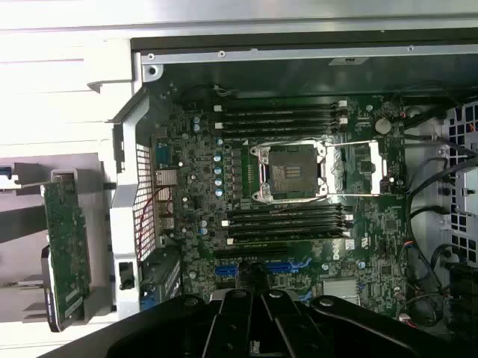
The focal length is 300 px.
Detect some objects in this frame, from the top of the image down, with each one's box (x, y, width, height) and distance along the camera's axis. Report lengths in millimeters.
black cable: [391, 81, 71, 26], 337 mm
black cable: [178, 83, 54, 18], 306 mm
green motherboard: [154, 95, 252, 222], 359 mm
black cable: [404, 105, 46, 26], 373 mm
black cable: [404, 134, 74, 23], 346 mm
CPU socket: [250, 139, 137, 65], 359 mm
green motherboard: [42, 175, 48, 157], 310 mm
black cable: [410, 205, 40, 14], 380 mm
black cable: [397, 242, 34, 48], 368 mm
black cable: [430, 244, 37, 25], 354 mm
black cable: [408, 297, 35, 30], 368 mm

